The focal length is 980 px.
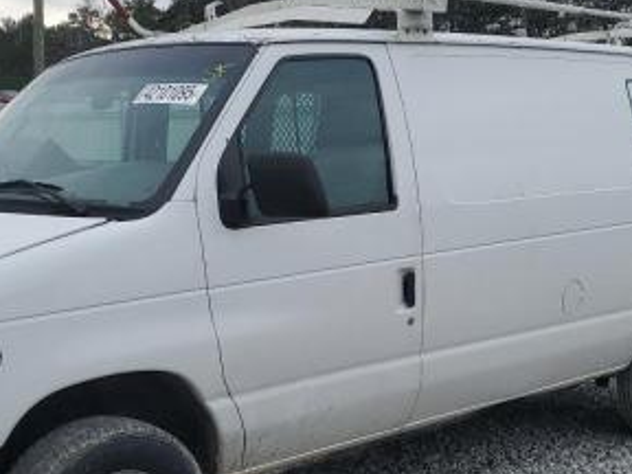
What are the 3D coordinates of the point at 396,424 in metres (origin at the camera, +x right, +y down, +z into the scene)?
(0.34, 0.80, 4.12)

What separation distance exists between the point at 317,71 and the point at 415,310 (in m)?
1.04

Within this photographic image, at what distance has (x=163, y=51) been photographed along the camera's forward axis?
159 inches

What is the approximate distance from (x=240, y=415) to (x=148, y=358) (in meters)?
0.47

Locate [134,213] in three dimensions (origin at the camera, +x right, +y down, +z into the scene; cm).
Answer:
(-61, -8, 331)

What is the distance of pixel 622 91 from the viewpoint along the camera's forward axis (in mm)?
5237

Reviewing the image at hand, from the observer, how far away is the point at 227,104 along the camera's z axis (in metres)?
3.58

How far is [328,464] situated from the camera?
16.4 ft

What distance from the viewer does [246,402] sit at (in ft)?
11.6

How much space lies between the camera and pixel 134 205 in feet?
11.0

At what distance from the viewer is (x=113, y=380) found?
3.28 metres

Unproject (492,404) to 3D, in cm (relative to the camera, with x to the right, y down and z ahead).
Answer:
(83, 79, 460)

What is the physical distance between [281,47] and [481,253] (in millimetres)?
1262

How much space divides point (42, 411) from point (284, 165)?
3.82 ft

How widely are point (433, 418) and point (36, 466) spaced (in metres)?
1.90

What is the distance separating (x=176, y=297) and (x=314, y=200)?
23.5 inches

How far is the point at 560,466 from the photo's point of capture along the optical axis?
16.7ft

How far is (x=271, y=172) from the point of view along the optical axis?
3425mm
